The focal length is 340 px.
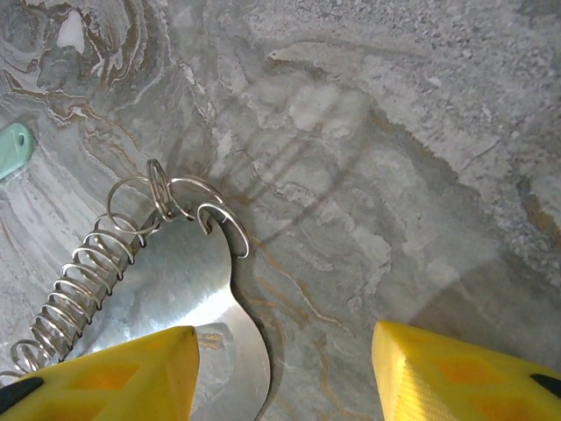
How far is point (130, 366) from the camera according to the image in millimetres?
71

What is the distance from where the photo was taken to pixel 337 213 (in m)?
0.101

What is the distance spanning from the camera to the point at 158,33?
132 millimetres

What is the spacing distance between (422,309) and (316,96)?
0.223ft

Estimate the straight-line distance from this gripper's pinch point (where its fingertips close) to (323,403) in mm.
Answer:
29

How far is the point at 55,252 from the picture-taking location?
16.5 centimetres

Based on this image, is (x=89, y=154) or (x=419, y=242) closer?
(x=419, y=242)

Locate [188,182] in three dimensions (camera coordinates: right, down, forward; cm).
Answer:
(-3.5, -1.0, 12.7)

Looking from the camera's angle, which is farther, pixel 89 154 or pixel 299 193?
pixel 89 154

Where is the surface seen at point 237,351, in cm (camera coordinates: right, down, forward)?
(-1.5, 4.9, 11.8)

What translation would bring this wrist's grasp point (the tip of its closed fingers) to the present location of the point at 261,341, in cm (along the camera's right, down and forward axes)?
(-0.8, 0.8, 2.0)

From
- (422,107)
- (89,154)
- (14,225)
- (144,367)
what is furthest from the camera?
(14,225)

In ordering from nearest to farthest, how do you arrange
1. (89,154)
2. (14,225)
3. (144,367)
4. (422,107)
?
(144,367), (422,107), (89,154), (14,225)

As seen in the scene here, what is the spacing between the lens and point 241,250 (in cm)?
11.7

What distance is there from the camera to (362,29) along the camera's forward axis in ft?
0.318

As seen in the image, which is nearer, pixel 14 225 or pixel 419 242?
pixel 419 242

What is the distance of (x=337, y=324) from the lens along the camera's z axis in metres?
0.102

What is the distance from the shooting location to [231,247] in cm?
11.8

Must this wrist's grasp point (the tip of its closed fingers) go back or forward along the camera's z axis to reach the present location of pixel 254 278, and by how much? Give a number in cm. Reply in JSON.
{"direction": "forward", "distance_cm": 2.1}

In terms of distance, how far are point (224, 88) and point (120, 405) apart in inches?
3.85

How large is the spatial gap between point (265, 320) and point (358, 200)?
0.050 metres

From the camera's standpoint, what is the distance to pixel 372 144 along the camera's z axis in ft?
0.316

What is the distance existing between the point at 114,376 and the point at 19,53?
0.186 m

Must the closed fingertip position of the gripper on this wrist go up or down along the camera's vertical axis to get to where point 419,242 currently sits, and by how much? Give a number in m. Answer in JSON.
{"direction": "up", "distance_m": 0.027}

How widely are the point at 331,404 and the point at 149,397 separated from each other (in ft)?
0.201

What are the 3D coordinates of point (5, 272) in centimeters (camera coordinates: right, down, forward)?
(-15.2, 3.4, 18.7)
